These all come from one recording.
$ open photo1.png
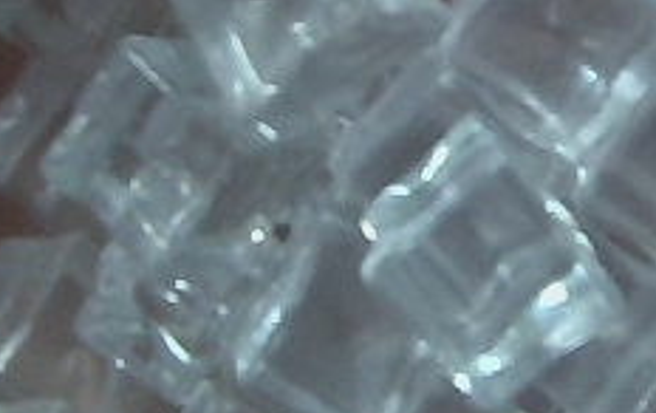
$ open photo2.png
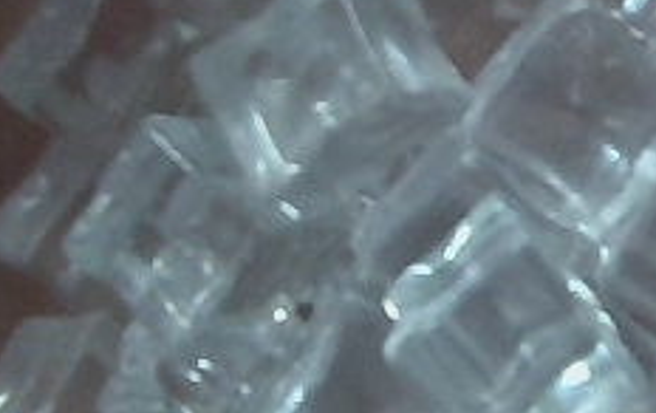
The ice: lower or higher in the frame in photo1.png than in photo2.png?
Higher
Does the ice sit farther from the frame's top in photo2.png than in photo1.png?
Yes
